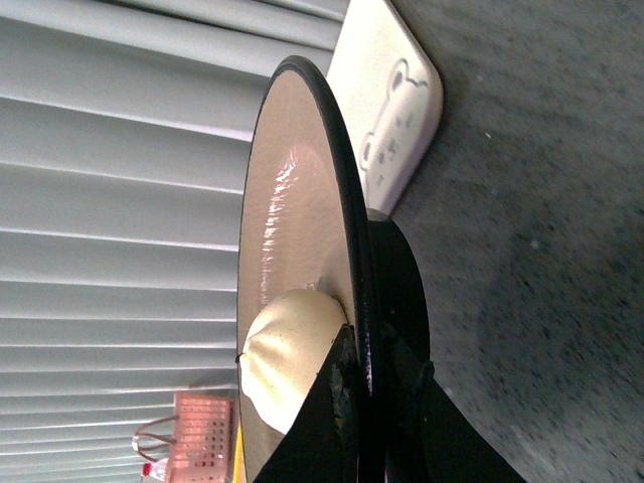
Tell me the distance from the camera to pixel (444,18). Round it.

I'd estimate 27cm.

Tell me the distance from the camera to pixel (578,33). Round it.

I'd estimate 16cm.

Tell me the distance from the camera to pixel (355,406). Round it.

I'd estimate 7cm.

Tell me the distance from the camera to pixel (271,329). Round it.

I'd estimate 15cm.

Tell me the distance from the camera to pixel (404,78). Round it.

I'd estimate 31cm.

